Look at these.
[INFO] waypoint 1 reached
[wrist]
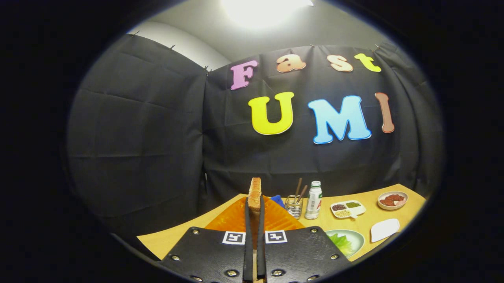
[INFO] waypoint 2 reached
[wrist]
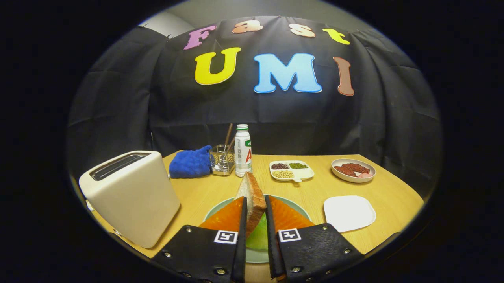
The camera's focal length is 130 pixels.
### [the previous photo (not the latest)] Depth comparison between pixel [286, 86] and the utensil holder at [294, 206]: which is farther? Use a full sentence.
Of pixel [286, 86] and the utensil holder at [294, 206], the one with the larger depth is pixel [286, 86].

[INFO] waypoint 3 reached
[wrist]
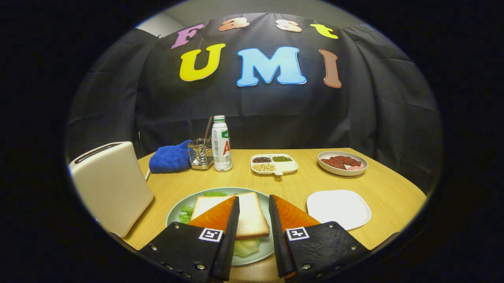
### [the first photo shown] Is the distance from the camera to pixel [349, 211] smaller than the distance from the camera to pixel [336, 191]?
Yes

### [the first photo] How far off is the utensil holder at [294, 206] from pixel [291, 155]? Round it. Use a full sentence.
Pixel [291, 155] and the utensil holder at [294, 206] sit about 0.36 meters from each other.

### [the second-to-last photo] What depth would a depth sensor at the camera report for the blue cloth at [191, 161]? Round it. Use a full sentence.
The blue cloth at [191, 161] is at a depth of 0.45 meters.

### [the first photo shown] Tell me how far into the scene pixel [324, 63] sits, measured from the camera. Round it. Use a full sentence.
The z-distance from the camera to pixel [324, 63] is 0.63 meters.

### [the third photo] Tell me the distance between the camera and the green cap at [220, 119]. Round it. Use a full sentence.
The green cap at [220, 119] is at a depth of 0.39 meters.

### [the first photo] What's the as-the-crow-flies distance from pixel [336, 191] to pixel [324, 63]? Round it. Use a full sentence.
The distance from pixel [336, 191] to pixel [324, 63] is 0.98 meters.

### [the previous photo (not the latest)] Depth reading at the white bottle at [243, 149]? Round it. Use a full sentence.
The white bottle at [243, 149] appears at a camera distance of 0.43 meters.

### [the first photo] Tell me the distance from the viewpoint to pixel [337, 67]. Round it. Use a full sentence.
Along the camera's viewing axis, pixel [337, 67] is 0.58 meters out.

